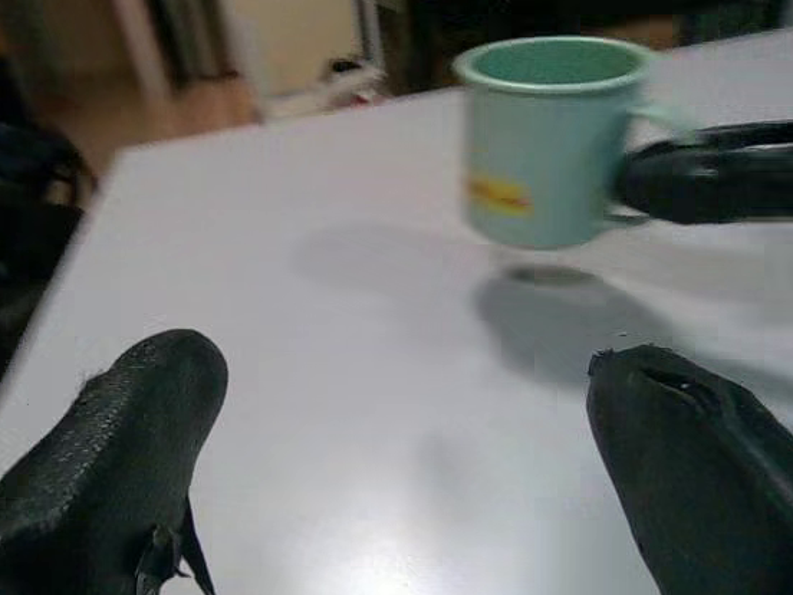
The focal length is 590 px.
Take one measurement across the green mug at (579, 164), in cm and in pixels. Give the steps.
Real size ~ 10.5 cm
Opposite edges: (568, 36), (587, 240)
Apparent size = sqrt((587 - 568)**2 + (240 - 36)**2) = 205 px
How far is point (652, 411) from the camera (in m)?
0.082
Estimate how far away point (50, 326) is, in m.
0.364
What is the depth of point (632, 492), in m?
0.088
